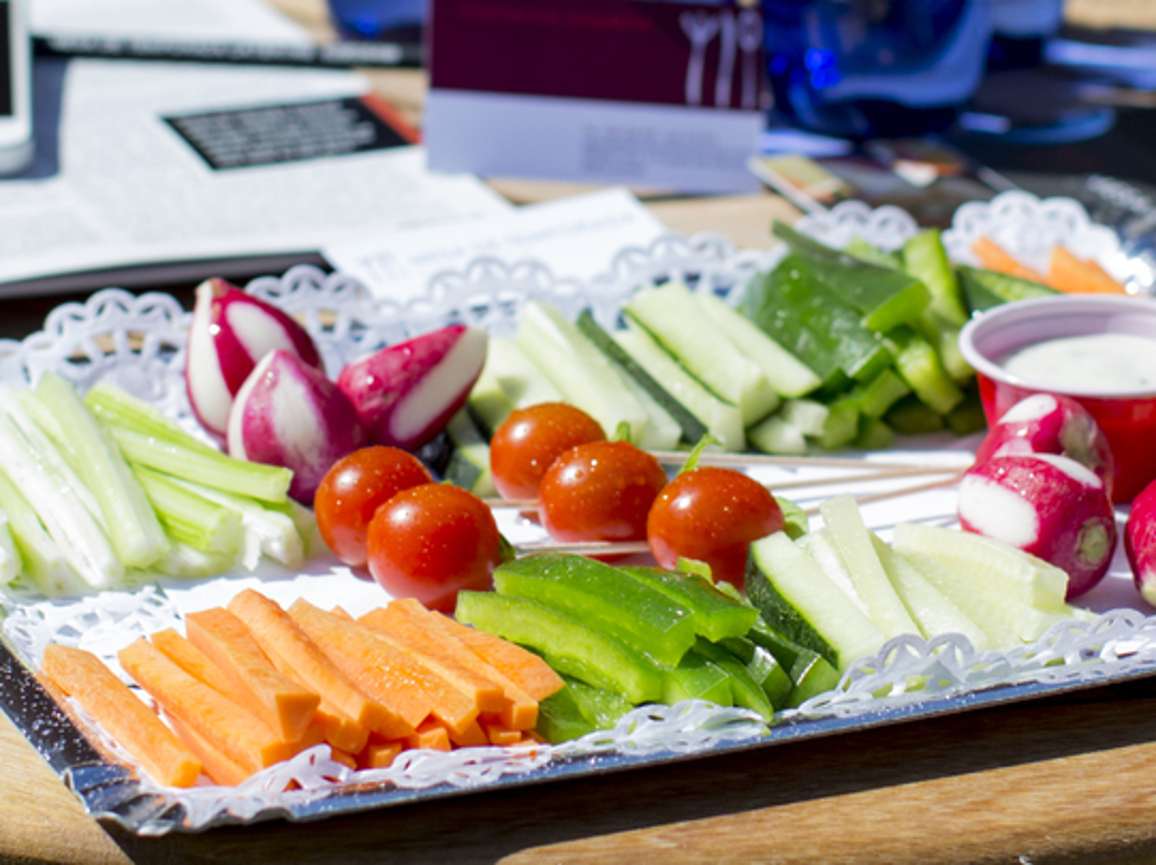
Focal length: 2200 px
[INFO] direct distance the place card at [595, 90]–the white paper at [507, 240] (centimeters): 7.4
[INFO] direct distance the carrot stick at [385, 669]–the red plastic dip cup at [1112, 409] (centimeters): 17.8
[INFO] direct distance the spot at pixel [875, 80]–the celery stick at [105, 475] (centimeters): 30.7
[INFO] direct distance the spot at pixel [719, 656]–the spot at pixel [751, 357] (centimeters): 13.5
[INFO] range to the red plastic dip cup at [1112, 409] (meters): 0.493
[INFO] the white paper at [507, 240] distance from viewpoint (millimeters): 638
